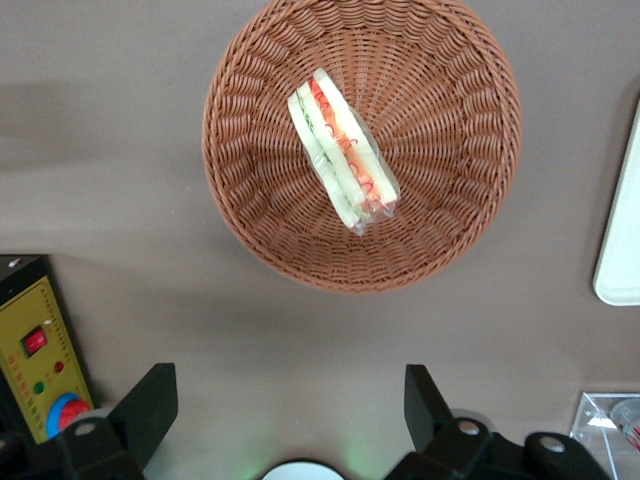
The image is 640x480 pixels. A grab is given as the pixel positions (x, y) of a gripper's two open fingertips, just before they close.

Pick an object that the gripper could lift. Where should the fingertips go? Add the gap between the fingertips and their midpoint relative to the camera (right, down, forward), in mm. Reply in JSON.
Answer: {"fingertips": [[325, 206], [383, 150]], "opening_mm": 66, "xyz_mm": [26, -54, 320]}

